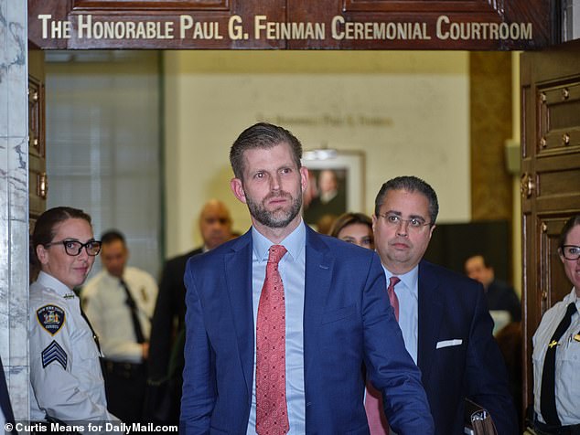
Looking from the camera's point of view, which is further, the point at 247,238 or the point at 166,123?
the point at 166,123

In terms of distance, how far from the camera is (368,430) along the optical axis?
3609 millimetres

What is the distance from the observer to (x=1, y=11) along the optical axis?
164 inches

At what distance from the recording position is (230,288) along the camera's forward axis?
3598 mm

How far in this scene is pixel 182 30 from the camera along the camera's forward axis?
5.21 m

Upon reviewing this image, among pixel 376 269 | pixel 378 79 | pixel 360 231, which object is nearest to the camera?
pixel 376 269

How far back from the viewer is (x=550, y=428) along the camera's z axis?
14.9ft

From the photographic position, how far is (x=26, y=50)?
165 inches

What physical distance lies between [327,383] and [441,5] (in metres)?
2.59

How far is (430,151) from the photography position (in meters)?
12.0

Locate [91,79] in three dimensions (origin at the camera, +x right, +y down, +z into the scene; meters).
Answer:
(-2.36, -1.63, 11.96)

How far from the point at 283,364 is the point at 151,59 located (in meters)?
8.94

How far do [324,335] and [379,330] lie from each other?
7.6 inches

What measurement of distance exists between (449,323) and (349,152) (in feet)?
24.8

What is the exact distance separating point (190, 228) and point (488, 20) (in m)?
6.94

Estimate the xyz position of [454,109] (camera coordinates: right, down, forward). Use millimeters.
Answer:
(1950, -1288, 11984)

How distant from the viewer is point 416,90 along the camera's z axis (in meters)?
12.0

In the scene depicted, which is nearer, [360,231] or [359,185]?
[360,231]

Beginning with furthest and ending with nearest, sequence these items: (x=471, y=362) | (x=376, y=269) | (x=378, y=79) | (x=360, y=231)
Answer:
(x=378, y=79), (x=360, y=231), (x=471, y=362), (x=376, y=269)

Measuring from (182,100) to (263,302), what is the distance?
8.57m

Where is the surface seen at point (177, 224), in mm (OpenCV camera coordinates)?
(-1330, 81, 11875)

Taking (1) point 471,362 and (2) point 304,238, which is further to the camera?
(1) point 471,362

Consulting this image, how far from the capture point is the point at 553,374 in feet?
15.1
